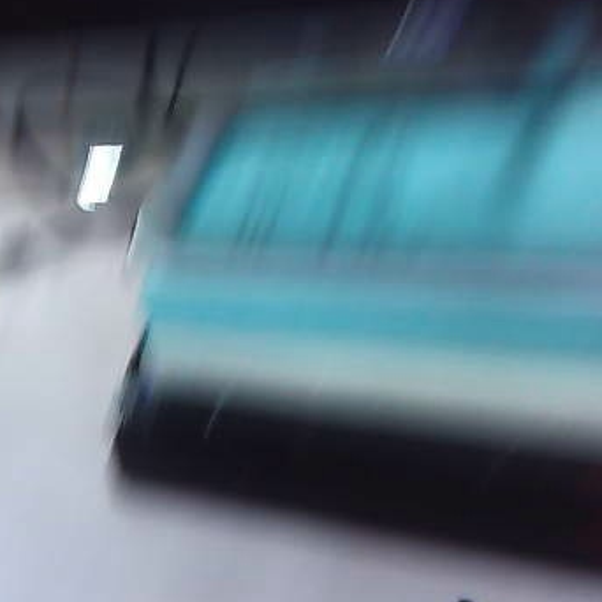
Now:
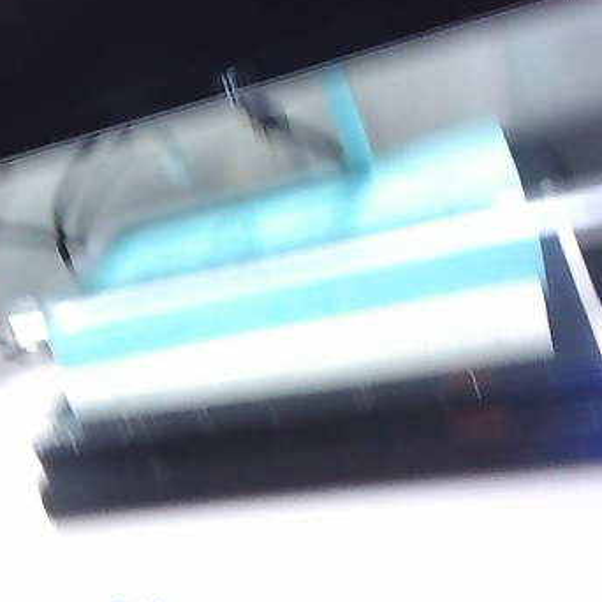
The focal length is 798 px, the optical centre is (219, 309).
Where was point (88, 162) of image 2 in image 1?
hidden
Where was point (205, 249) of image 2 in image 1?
[333, 190]
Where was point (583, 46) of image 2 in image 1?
out of view
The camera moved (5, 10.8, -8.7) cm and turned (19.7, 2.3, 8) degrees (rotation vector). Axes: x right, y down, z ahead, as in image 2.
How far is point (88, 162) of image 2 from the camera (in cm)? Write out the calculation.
Match in image 1: hidden, so can't triangulate
Depth ≈ 59.4 cm
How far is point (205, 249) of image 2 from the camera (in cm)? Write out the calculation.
Match in image 1: (333, 190)
Lens distortion: small
Without the rotation = (333, 190) rotated by (-19.7, -2.3, -8) degrees = (302, 454)
Parallax in y = 454 - 249 = 205 px
Pixels from centre = 454 - 309 = 145 px
Depth = (focal length · move down - pixels from centre · move ahead) / parallax = (798 · 10.8 - 145 · (-8.7)) / 205 = (8618.4 - (-1261.5)) / 205 = 9879.9 / 205 = 48.2 cm
